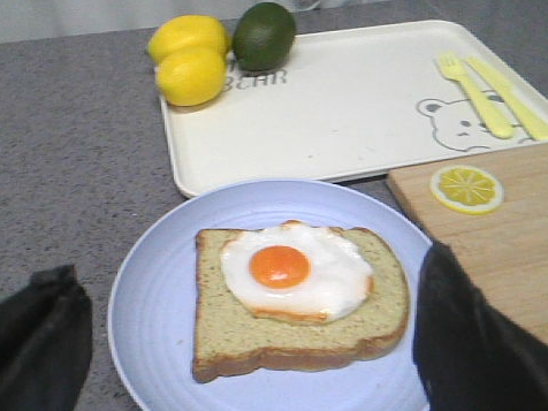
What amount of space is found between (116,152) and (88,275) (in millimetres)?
149

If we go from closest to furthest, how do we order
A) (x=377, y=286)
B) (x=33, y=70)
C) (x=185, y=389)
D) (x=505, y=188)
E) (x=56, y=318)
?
(x=56, y=318) < (x=185, y=389) < (x=377, y=286) < (x=505, y=188) < (x=33, y=70)

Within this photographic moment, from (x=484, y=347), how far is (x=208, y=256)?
0.32 metres

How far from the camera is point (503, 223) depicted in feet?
1.43

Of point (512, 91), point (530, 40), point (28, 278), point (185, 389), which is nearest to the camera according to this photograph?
point (185, 389)

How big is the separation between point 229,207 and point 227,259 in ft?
0.21

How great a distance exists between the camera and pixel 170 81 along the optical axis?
1.794ft

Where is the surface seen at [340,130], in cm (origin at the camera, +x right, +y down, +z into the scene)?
(6.5, -7.3, 55.0)

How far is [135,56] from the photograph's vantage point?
662 mm

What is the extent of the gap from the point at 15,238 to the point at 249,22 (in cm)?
32.3

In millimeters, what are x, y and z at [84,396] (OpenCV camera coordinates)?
(-115, 116, 348)

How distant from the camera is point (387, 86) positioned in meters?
0.61

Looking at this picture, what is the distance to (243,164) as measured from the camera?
1.681ft

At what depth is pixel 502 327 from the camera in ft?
0.28

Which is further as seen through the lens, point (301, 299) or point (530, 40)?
point (530, 40)

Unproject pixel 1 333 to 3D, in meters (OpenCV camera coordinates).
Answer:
(-0.038, 0.018, 0.079)

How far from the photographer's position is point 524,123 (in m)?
0.55

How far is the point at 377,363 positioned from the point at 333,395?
36mm

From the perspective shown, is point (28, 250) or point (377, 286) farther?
point (28, 250)

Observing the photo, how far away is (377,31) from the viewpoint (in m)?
0.70

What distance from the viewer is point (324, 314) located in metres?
0.35

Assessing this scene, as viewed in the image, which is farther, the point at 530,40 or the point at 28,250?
the point at 530,40

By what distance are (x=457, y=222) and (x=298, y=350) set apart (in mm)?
171
